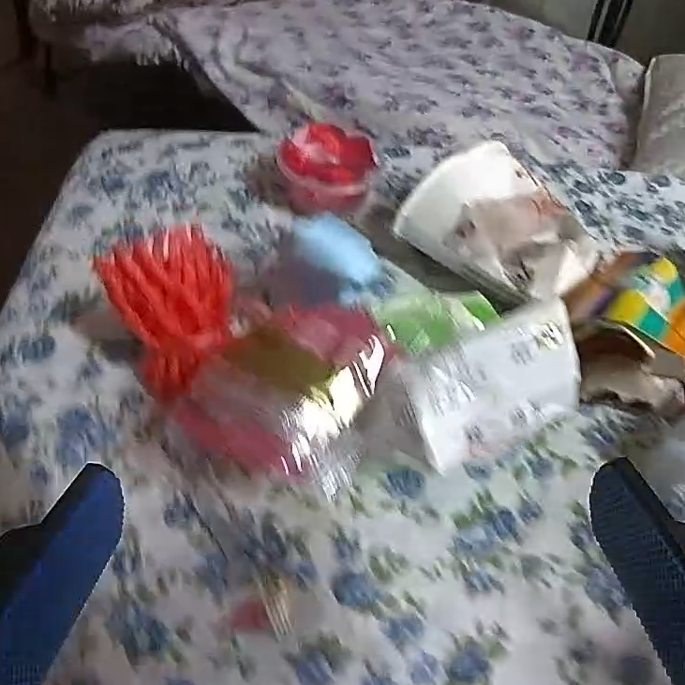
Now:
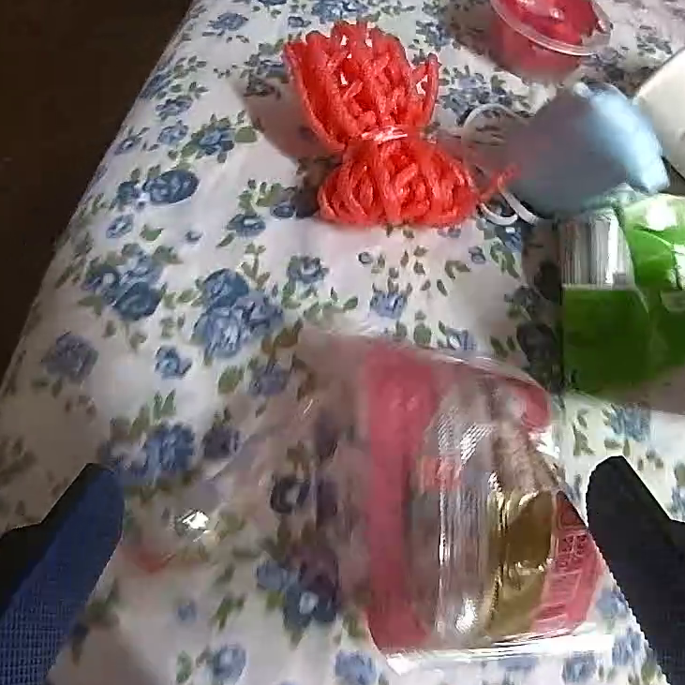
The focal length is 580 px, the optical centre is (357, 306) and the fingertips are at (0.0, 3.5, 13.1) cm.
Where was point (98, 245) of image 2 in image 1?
out of view
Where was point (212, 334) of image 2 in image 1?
[67, 452]
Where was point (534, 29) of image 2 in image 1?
[315, 178]
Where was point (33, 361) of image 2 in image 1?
out of view
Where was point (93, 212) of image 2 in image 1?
out of view
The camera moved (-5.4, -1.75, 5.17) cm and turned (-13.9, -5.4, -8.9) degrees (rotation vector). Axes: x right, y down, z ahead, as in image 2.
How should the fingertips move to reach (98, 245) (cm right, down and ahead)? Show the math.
Same point in image 1: out of view, so can't triangulate
Depth ≈ 16.6 cm
Right of the camera ≈ -8.0 cm
Down from the camera ≈ -1.9 cm
From the fingertips = (right, down, depth) - fingertips = (-8.0, -1.9, 16.6) - (0.0, 3.5, 13.1) = (-8.0, -5.4, 3.5) cm
Between the fingers? no
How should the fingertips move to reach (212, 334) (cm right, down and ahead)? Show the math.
Same point in image 1: (67, 452)
Lens distortion: too large to triangulate
Depth ≈ 15.9 cm
Right of the camera = (x - centre x) * depth / focal length = (212 - 357) * 15.9 / 580 = -4.0 cm
Down from the camera = (y - centre y) * depth / focal length = (334 - 306) * 15.9 / 580 = 0.8 cm
From the fingertips = (right, down, depth) - fingertips = (-4.0, 0.8, 15.9) - (0.0, 3.5, 13.1) = (-4.0, -2.7, 2.8) cm
Between the fingers? no
